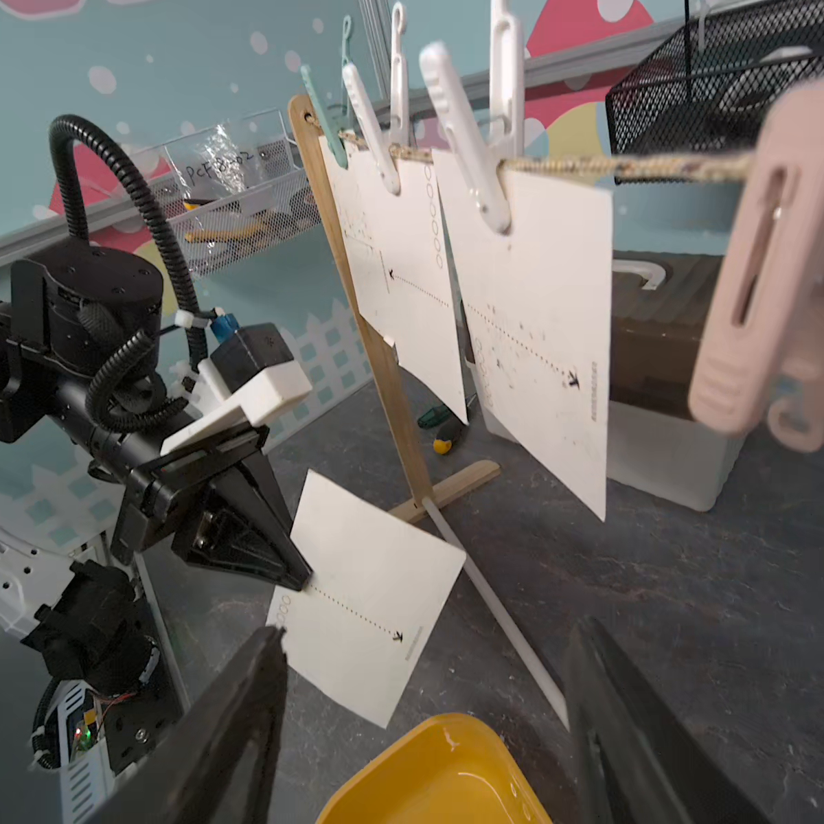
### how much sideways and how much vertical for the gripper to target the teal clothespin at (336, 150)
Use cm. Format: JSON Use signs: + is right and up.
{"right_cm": -5.9, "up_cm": 8.9}

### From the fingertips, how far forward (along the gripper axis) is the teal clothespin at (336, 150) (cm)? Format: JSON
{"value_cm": 28.5}

